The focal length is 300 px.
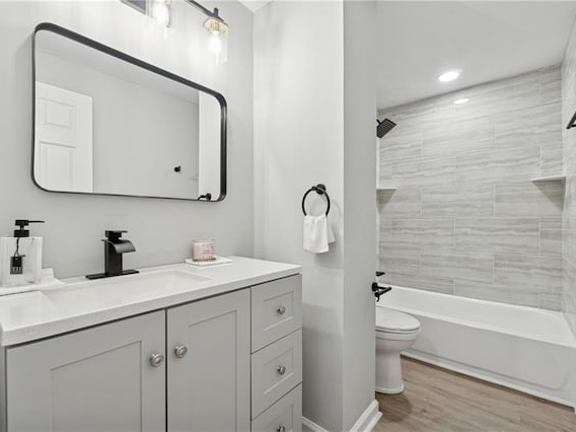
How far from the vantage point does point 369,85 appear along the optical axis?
1752 millimetres

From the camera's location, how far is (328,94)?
157 cm

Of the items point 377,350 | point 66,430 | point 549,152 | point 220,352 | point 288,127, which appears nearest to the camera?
point 66,430

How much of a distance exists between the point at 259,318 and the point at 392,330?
1.24 metres

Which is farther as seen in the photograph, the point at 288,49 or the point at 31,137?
the point at 288,49

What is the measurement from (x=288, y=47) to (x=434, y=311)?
283 cm

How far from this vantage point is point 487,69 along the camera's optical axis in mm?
2670

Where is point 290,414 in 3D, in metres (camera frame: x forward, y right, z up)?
(1.37, 0.01, -0.89)

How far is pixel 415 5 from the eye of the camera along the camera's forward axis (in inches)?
74.1

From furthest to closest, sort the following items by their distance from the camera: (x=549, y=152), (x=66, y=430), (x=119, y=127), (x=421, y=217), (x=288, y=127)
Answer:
(x=421, y=217) > (x=549, y=152) > (x=288, y=127) > (x=119, y=127) > (x=66, y=430)

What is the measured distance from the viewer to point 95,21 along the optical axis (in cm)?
125

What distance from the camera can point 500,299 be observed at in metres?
2.84

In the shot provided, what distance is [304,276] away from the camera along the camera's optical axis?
1.68 meters

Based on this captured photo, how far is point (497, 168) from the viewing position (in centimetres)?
286

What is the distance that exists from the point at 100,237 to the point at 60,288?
27cm

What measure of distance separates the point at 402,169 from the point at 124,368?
131 inches

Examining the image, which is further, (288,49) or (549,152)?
(549,152)

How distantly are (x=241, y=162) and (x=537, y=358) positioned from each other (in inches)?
95.5

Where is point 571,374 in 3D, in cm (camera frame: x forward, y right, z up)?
(199, 184, -103)

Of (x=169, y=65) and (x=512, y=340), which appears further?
(x=512, y=340)

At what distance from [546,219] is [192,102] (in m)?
2.98

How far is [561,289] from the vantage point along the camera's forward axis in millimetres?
2582

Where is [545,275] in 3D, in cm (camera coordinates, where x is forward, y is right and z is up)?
(265, 222, -51)
